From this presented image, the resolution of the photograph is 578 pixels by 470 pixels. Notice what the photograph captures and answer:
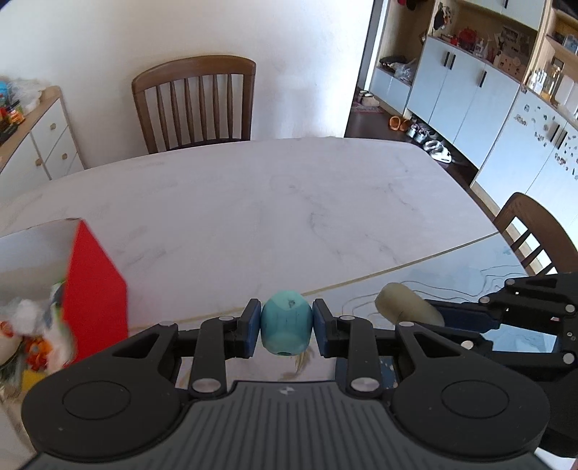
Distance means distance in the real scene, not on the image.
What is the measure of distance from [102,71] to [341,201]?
100.9cm

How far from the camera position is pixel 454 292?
11.81 inches

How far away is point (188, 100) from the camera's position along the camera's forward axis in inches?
35.01

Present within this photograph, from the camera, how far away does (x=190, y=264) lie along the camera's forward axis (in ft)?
0.961

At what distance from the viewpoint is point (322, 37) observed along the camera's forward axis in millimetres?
893

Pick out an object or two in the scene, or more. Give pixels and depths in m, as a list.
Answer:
- red box [94, 289]: 0.179 m
- marble table [253, 201]: 0.364 m

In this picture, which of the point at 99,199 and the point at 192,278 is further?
the point at 99,199

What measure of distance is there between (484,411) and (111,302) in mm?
269

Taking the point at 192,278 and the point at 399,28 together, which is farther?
the point at 399,28

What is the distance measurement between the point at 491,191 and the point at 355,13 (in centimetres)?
160.2

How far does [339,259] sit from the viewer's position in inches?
12.49

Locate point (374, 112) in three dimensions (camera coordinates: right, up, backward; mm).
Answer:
(910, 1327, -2475)

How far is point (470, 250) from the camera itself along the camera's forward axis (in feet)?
1.149

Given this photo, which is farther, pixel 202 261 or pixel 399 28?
pixel 399 28

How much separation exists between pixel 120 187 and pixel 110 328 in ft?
0.837

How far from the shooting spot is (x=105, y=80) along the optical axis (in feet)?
2.359

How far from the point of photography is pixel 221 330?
9.7cm

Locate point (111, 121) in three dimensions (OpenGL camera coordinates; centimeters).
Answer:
(-71.6, 48.9, -85.7)
